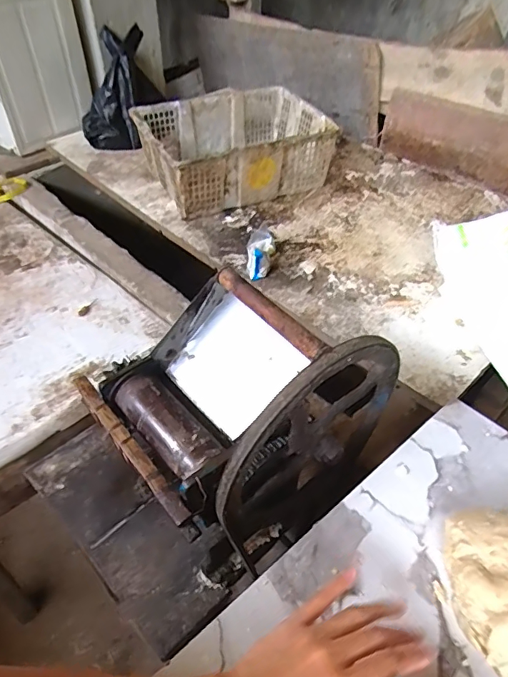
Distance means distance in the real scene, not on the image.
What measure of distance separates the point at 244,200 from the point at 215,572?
0.936m

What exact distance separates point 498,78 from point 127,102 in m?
1.037

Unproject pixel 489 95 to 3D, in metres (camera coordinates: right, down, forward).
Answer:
(0.629, -0.649, 1.290)

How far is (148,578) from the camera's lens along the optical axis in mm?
621

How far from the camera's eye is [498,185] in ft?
4.501

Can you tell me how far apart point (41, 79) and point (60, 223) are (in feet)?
2.484

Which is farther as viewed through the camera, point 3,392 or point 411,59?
point 411,59

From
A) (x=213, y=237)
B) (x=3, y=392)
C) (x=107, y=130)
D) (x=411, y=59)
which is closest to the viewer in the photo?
(x=3, y=392)

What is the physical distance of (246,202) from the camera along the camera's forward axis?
1.277 metres

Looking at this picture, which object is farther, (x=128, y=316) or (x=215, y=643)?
(x=128, y=316)

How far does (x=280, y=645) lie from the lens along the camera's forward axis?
1.053ft

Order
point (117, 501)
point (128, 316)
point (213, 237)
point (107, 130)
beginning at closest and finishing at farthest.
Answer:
1. point (117, 501)
2. point (128, 316)
3. point (213, 237)
4. point (107, 130)

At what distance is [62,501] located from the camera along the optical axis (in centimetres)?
69.5

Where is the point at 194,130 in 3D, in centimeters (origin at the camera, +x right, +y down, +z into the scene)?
(-17.5, -61.3, 142.2)

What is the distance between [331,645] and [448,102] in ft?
4.766

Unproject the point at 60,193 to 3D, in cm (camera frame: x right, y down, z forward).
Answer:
(-59.6, -44.5, 147.5)

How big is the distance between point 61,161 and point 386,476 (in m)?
1.406

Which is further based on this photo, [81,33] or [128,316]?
[81,33]

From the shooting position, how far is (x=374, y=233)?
120.0cm

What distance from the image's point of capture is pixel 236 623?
0.385 meters

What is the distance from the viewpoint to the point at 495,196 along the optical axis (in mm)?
1338

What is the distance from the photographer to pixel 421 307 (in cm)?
100.0

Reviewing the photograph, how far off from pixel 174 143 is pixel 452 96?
2.610 feet
